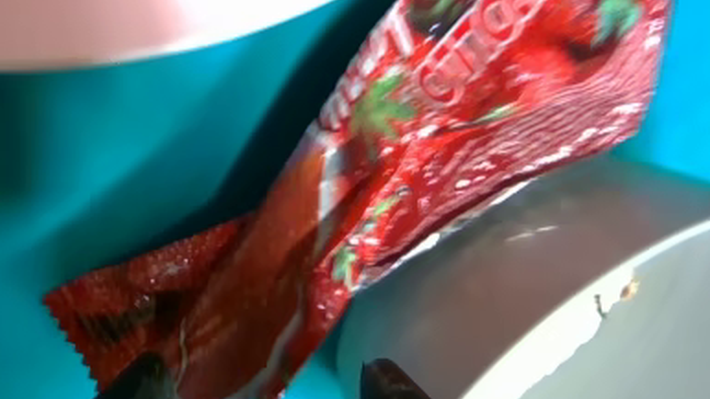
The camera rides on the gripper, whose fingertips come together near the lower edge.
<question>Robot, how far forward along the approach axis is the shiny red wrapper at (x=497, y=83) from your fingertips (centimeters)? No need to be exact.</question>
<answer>Estimated 3 cm.</answer>
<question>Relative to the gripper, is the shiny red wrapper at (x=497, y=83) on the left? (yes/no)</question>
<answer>No</answer>
